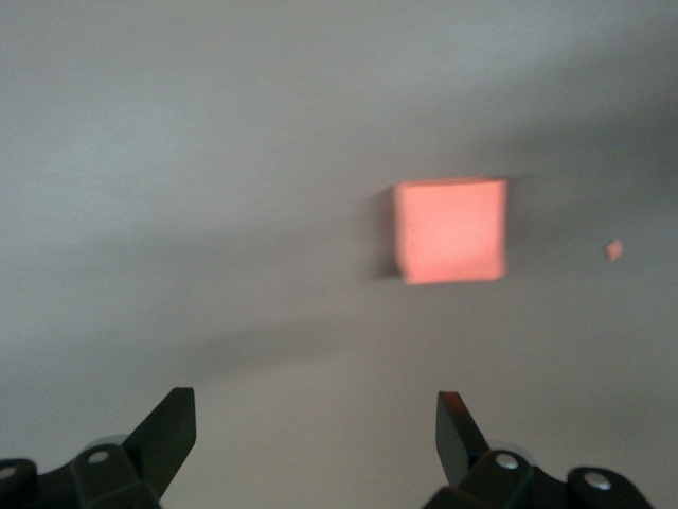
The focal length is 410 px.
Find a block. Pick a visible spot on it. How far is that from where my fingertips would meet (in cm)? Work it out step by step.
Where the fingertips would meet: at (316, 414), depth ~ 16.4 cm
Block: at (449, 230), depth ~ 26.6 cm
Forward = object depth - fingertip depth = 26.6 - 16.4 = 10.2 cm
Right of the fingertips ~ 8.0 cm
Down from the fingertips ~ -8.1 cm
Straight-line distance = sqrt(forward**2 + right**2 + down**2) = sqrt(10.2**2 + 8.0**2 + (-8.1)**2) = 15.3 cm
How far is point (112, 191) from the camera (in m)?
0.31
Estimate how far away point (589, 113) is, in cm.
28.7
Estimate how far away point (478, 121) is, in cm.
29.1
